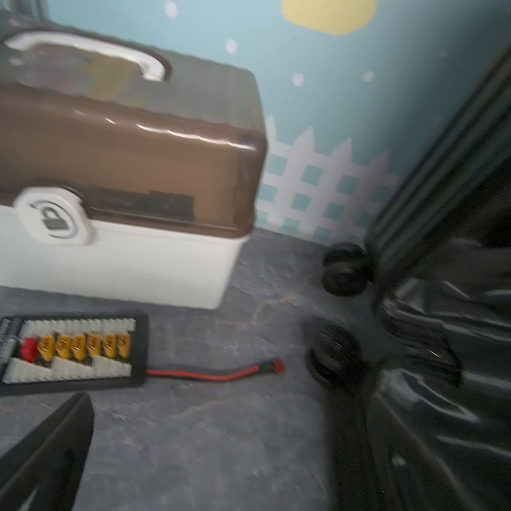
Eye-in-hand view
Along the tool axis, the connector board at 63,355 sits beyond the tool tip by 13.4 cm.
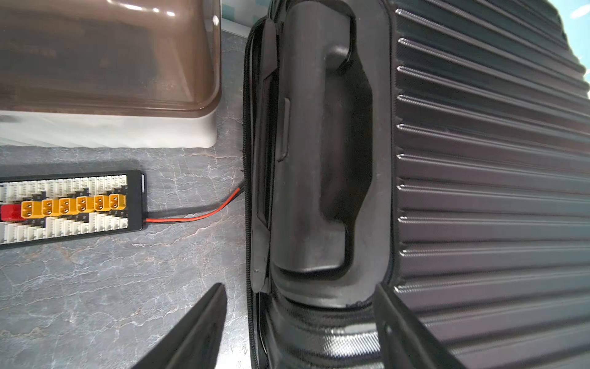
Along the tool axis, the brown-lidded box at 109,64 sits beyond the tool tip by 6.8 cm.
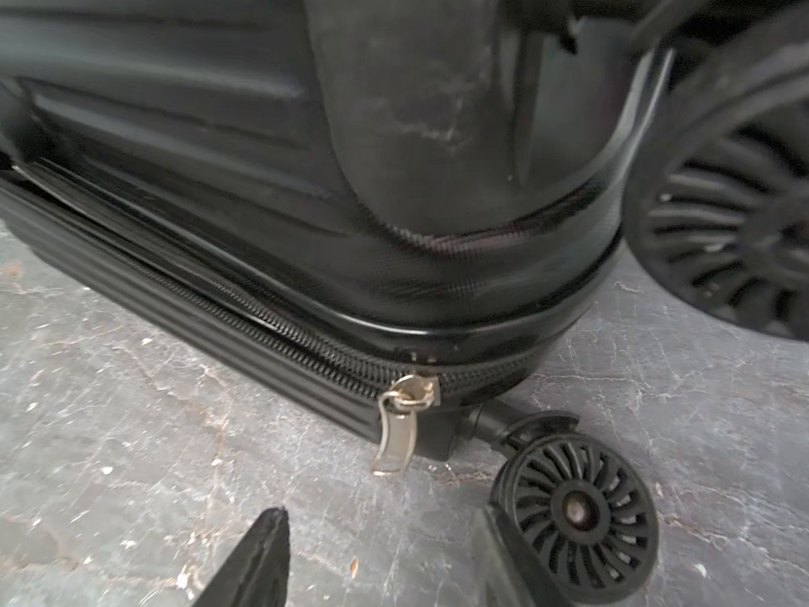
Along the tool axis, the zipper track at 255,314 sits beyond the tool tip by 5.5 cm.
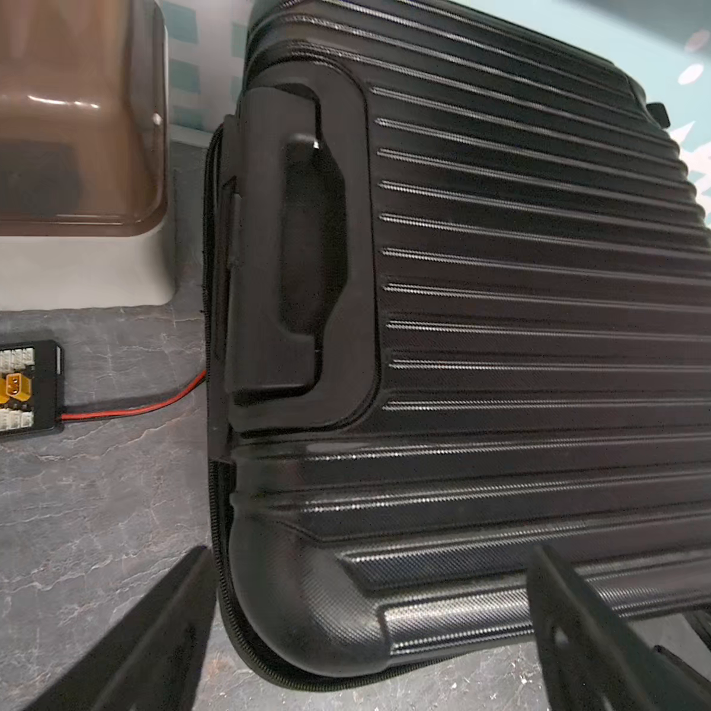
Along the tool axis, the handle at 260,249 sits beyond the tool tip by 13.5 cm.
